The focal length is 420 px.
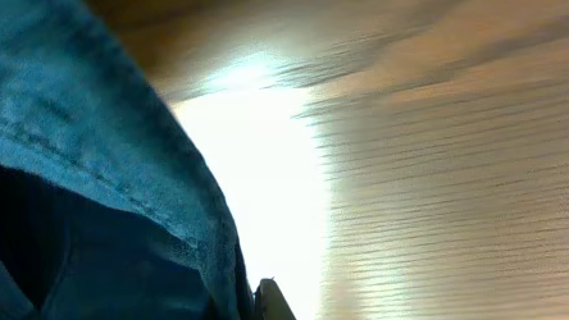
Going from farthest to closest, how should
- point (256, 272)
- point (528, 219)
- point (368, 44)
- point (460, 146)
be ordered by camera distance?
point (256, 272) > point (528, 219) > point (460, 146) > point (368, 44)

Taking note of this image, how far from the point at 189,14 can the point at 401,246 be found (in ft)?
0.47

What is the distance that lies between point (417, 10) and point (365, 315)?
17.1cm

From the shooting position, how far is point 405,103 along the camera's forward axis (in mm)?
158

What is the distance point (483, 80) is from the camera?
0.500 feet

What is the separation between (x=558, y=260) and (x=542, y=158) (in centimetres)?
6.7

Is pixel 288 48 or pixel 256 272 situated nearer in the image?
pixel 288 48

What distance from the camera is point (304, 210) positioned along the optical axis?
0.19 m

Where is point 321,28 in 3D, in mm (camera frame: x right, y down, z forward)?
(12, -44, 141)

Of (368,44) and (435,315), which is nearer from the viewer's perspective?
(368,44)

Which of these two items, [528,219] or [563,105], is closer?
[563,105]

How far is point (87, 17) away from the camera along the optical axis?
0.14 metres

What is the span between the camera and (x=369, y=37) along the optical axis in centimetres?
14.3

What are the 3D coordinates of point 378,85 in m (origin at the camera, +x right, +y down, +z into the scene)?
(0.033, -0.027, 0.153)

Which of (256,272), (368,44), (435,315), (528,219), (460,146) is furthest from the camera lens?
(435,315)

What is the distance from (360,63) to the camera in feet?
0.49

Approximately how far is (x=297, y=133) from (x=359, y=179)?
0.04m

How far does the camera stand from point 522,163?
17.4 centimetres

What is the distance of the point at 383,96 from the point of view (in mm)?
156

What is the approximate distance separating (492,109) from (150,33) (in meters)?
0.13

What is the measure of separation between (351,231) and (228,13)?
114 millimetres

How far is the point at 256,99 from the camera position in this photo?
0.513 ft

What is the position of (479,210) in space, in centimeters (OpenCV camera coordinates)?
(8.5, 2.2, 19.0)
